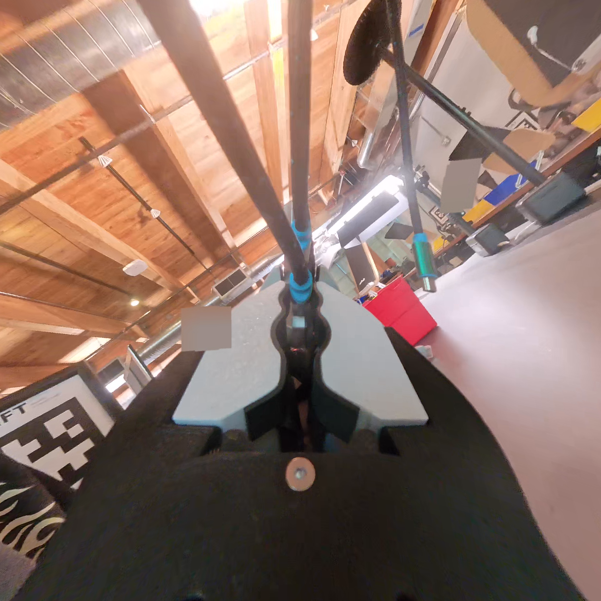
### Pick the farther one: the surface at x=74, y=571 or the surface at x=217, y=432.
surface at x=217, y=432

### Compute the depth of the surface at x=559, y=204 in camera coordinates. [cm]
45.9

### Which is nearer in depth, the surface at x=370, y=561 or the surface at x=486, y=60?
surface at x=370, y=561

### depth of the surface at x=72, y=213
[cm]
245.8

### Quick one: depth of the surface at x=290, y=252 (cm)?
9.8

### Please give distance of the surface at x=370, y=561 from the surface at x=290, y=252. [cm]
8.5

